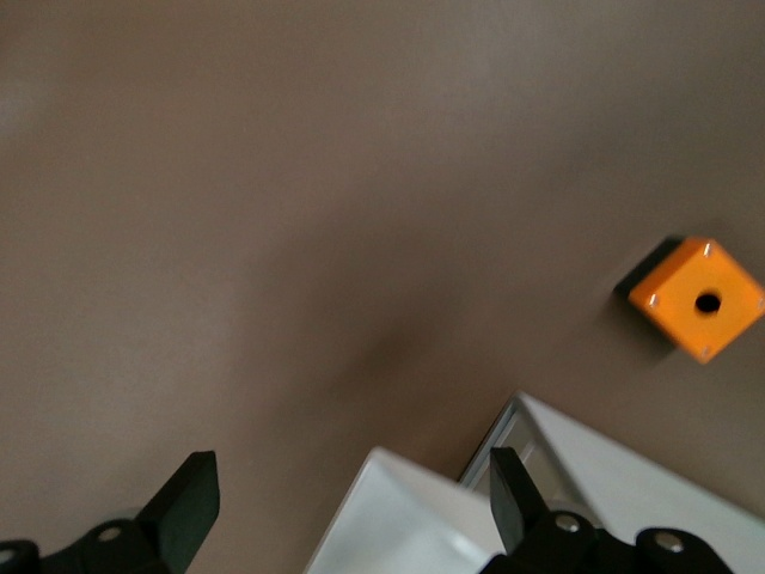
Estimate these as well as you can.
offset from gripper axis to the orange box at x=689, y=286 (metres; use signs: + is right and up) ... +0.27, +0.04
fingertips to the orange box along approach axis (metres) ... 0.22
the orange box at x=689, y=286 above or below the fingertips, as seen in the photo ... above
